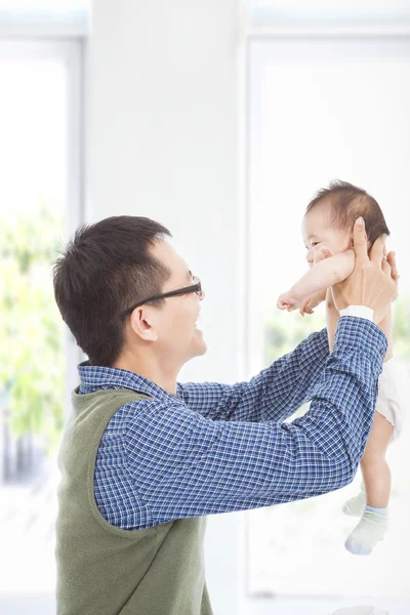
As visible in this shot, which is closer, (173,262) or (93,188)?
(173,262)

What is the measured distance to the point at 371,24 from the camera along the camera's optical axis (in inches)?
97.7

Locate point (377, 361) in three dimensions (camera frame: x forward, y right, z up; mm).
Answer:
(1199, 301, -94)

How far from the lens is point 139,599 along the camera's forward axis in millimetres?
1245

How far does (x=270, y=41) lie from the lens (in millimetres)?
2520

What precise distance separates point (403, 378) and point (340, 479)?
1.26 feet

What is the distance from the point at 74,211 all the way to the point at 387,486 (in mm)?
1650

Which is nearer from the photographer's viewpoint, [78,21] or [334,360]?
[334,360]

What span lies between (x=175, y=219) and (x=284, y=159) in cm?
50

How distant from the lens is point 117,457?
1.18 m

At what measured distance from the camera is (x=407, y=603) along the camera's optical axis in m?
2.50

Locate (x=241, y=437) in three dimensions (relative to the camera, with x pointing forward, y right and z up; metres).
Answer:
(1.17, 0.06, -0.22)

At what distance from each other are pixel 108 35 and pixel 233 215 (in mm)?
755

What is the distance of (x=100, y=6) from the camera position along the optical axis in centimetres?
237

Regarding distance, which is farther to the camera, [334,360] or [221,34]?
[221,34]

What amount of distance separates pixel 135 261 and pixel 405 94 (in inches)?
65.1

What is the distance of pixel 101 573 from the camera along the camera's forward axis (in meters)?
1.24

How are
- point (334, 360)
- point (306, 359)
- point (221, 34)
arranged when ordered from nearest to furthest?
point (334, 360), point (306, 359), point (221, 34)

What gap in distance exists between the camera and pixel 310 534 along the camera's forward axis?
256 cm

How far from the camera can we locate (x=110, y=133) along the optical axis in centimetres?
238

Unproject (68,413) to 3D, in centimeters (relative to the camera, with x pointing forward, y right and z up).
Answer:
(258, -51, -40)

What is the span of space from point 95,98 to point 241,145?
53 centimetres

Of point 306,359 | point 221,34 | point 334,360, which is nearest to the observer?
point 334,360
